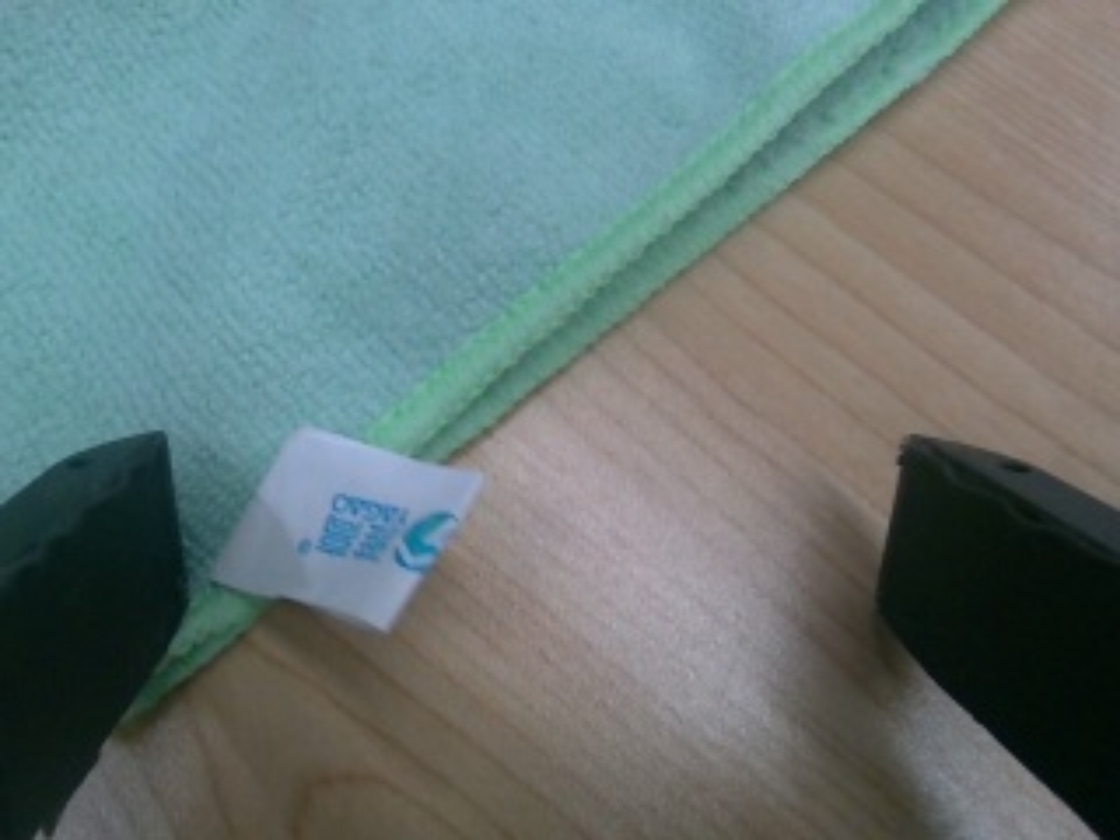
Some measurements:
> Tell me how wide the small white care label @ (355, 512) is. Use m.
Something like 0.025 m.
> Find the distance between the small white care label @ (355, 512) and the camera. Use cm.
Maybe 10.0 cm.
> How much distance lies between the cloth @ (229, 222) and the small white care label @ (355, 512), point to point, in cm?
Roughly 5.3 cm in a straight line.
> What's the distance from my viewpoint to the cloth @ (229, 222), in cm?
Looks like 12.0 cm.
